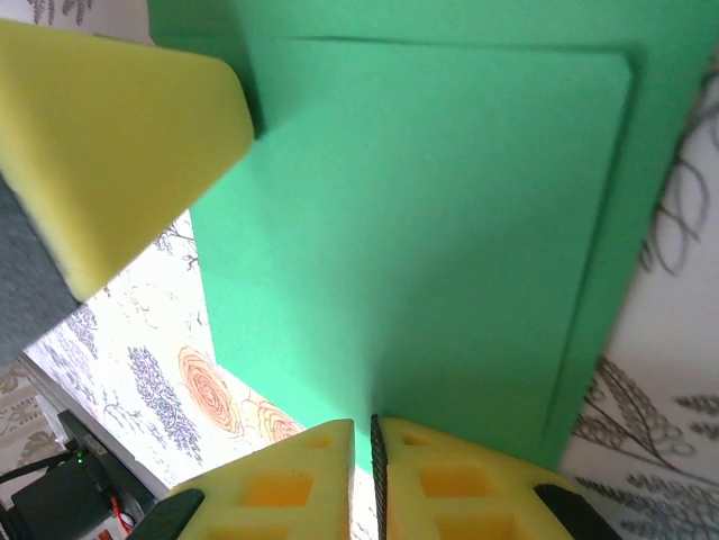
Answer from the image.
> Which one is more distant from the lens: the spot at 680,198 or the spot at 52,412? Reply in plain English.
In this photo, of the spot at 680,198 and the spot at 52,412, the more distant one is the spot at 52,412.
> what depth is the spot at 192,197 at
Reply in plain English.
The distance from the camera to the spot at 192,197 is 6.7 cm.
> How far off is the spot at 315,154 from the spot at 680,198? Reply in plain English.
The estimated distance from the spot at 315,154 to the spot at 680,198 is 5.1 cm.
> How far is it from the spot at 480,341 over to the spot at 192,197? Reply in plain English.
Measured point to point, the spot at 480,341 and the spot at 192,197 are 4.9 cm apart.
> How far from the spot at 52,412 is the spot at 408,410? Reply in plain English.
A straight line from the spot at 408,410 to the spot at 52,412 would be 62.5 cm long.
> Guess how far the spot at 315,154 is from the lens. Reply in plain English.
The depth of the spot at 315,154 is 7.4 cm.
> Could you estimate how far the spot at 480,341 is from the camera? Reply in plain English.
Relative to the camera, the spot at 480,341 sits at a depth of 6.7 cm.
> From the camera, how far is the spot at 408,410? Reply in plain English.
As far as I can tell, the spot at 408,410 is 8.4 cm from the camera.
